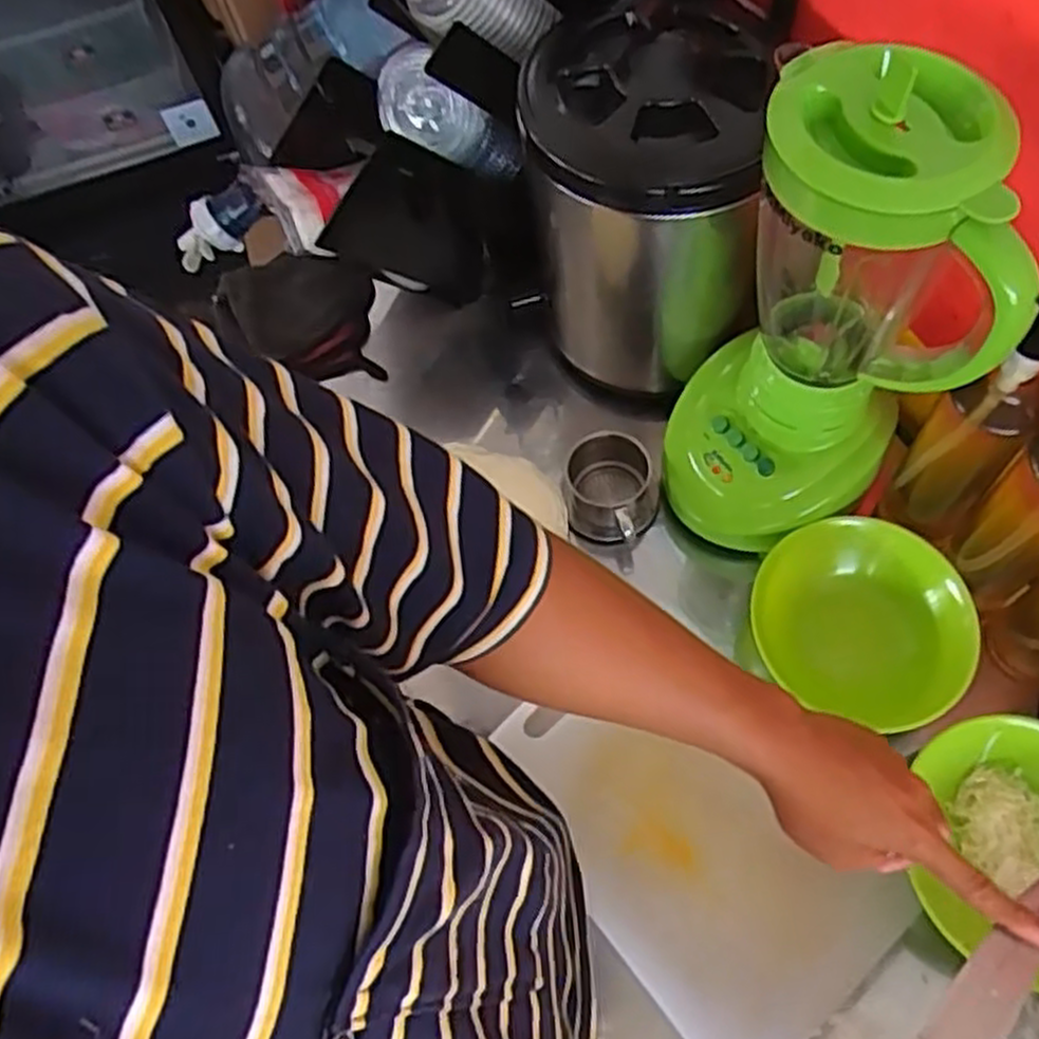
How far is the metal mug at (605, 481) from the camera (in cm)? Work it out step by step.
Opposite edges: (611, 431), (611, 546)
Physical size ~ 10.3 cm
Apparent size = 546 - 431 = 115 px
Focal length ~ 830 px
Depth = focal length * physical size / apparent size = 830 * 10.3 / 115 = 74.3 cm
